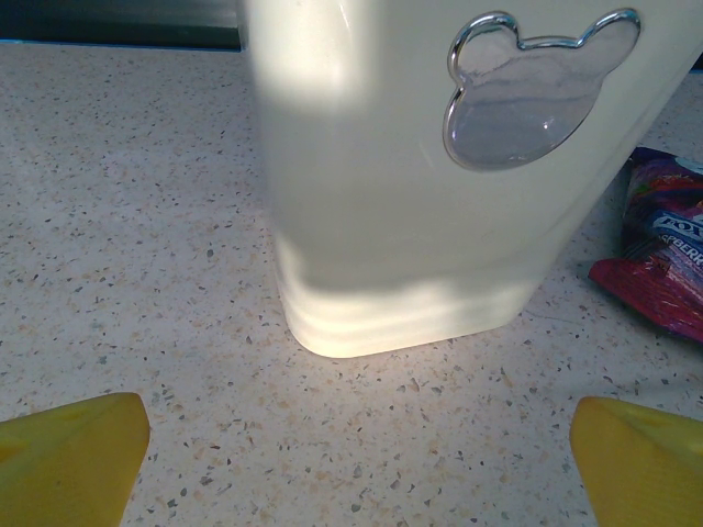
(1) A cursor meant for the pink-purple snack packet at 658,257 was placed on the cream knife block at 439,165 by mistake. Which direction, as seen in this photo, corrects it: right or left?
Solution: right
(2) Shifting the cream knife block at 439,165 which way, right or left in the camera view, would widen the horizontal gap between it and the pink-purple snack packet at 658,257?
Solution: left
